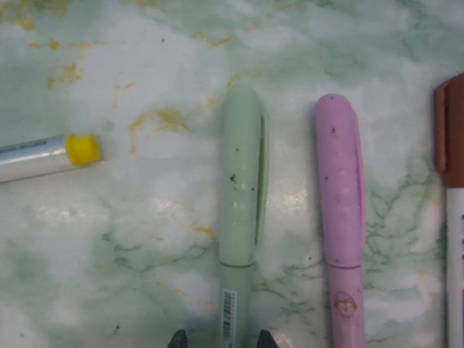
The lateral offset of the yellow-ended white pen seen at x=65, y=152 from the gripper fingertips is 4.9 centimeters to the left.
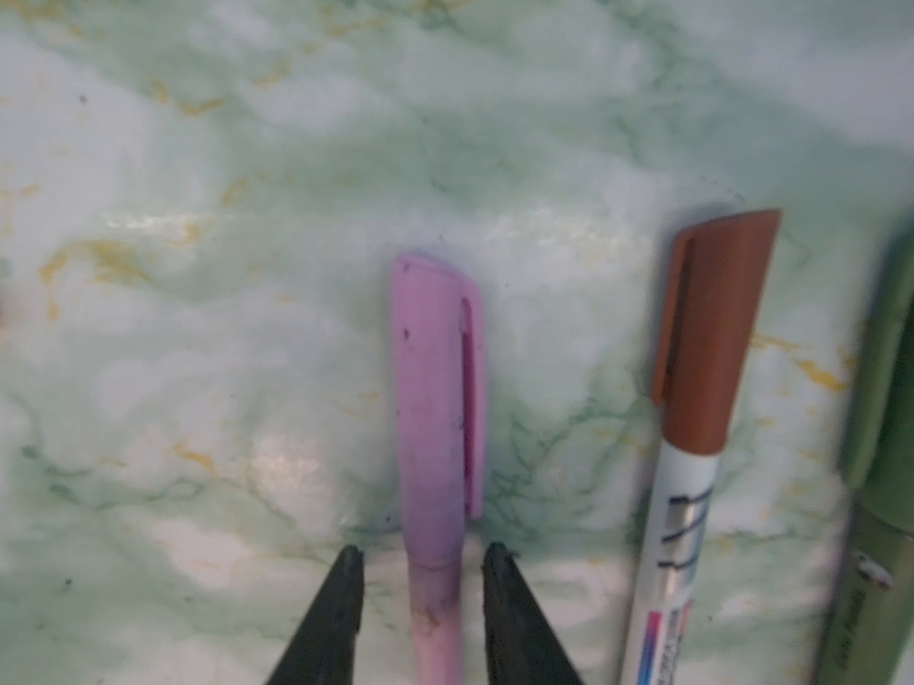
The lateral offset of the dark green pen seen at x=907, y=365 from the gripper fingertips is 9.2 centimeters to the right.
